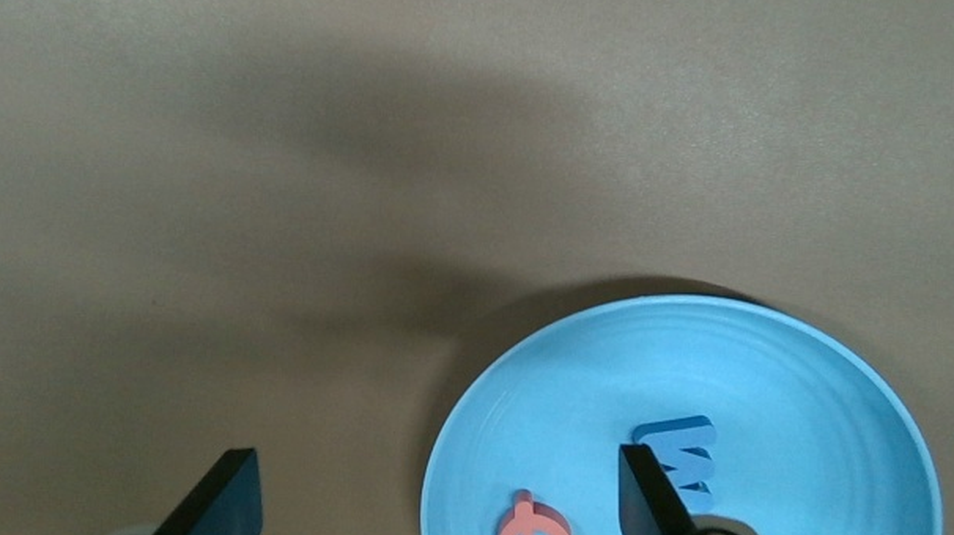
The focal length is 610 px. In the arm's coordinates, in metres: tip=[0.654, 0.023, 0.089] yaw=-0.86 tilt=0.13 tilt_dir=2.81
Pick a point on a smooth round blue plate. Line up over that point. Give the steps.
Smooth round blue plate: at (817, 453)
Where the gripper would land: (477, 335)
Gap right in the image: about 0.137 m
Gap up in the image: about -0.046 m
Image right, in the arm's axes = (cos(yaw), sin(yaw)) = (cos(-0.86), sin(-0.86)) = (0.652, -0.758)
Image up, in the arm's axes = (-sin(yaw), cos(yaw)) = (0.758, 0.652)
Move = gap right * image right + gap up * image up = 0.137 * (0.652, -0.758) + (-0.046) * (0.758, 0.652) = (0.054, -0.134) m
New position = tip + move = (0.654, 0.023) + (0.054, -0.134) = (0.708, -0.111) m
Length of the move = sqrt(0.054^2 + (-0.134)^2) = 0.144 m
Lined up already (within 0.02 m)? 0.144 >= 0.02, so no
